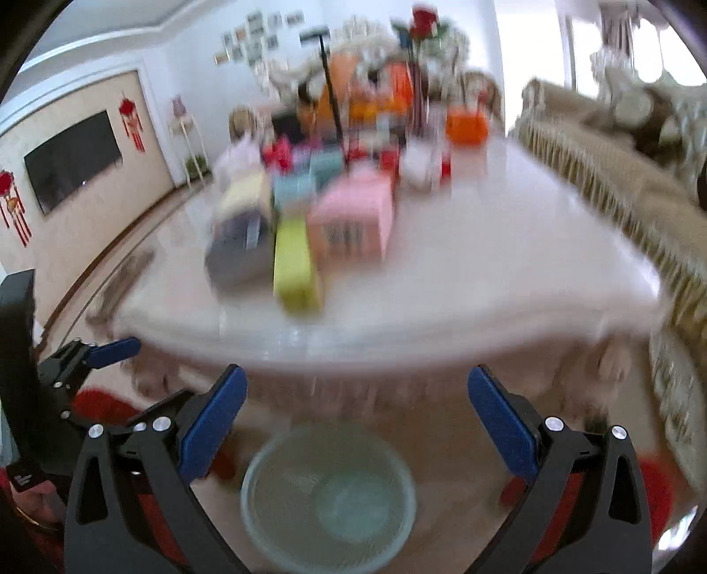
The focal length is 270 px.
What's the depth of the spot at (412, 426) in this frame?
55.0 centimetres

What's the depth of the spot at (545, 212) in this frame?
23.4 centimetres

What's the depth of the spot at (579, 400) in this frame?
23.4 centimetres

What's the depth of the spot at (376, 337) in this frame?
17.0 centimetres

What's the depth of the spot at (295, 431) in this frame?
36.6 centimetres

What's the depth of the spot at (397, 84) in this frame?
64.8 centimetres

